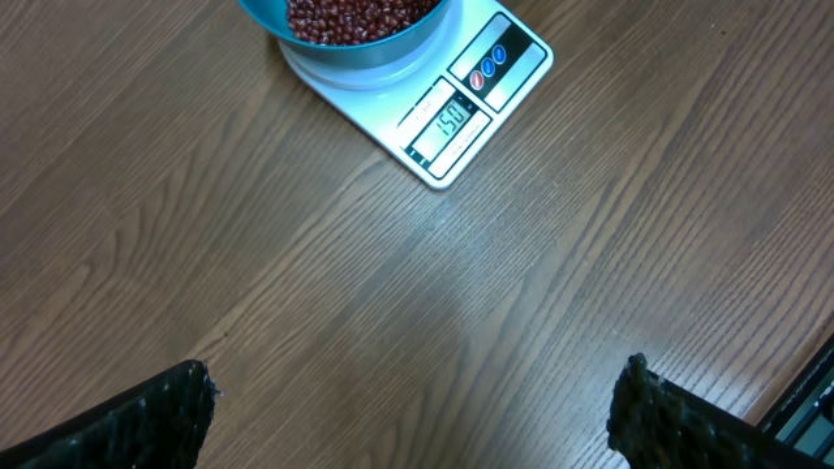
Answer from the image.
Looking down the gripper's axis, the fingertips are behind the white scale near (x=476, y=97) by 28.7 centimeters.
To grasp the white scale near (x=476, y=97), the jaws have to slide right.
